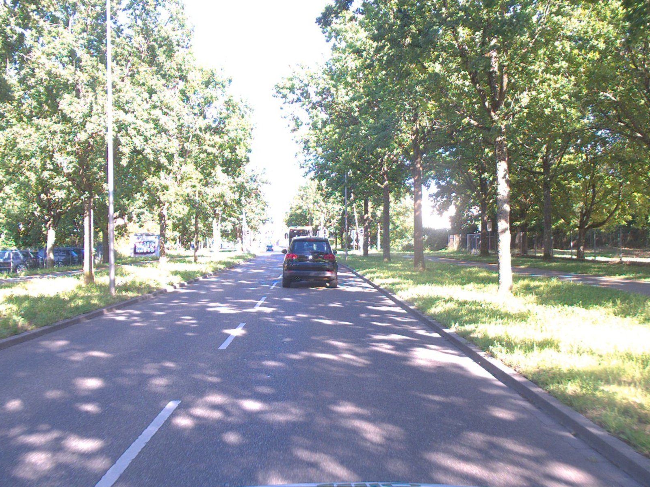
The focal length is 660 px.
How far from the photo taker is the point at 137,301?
18.1m

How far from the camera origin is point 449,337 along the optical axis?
10.5 meters

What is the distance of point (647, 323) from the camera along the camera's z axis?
36.5 feet

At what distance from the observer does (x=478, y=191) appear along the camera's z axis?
151 ft

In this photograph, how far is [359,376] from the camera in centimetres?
746

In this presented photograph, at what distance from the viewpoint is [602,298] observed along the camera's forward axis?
1402 centimetres

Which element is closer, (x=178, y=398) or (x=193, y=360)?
(x=178, y=398)

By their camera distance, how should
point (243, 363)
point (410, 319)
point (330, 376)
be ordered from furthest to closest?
point (410, 319) > point (243, 363) > point (330, 376)

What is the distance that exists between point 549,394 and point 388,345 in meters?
3.57

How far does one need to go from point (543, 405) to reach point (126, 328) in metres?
8.20

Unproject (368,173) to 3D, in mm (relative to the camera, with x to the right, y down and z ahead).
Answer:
(2740, -4198, 41284)

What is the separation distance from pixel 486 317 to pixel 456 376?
13.4 feet

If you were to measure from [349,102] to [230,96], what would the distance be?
28.7ft

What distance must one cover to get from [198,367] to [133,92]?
1572 cm

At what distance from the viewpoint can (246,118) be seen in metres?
33.3

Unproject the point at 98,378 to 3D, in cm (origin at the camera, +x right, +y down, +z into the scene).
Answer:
(-262, 149, 763)

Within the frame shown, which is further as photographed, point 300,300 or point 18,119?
point 18,119

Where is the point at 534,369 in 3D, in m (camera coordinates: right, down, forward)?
(2.30, 1.32, 7.18)

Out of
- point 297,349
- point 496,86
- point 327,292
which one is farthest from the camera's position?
point 327,292

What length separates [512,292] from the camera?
1613 cm

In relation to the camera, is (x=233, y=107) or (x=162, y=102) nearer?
(x=162, y=102)

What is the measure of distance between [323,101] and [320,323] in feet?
55.9

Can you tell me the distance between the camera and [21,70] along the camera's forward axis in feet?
42.0
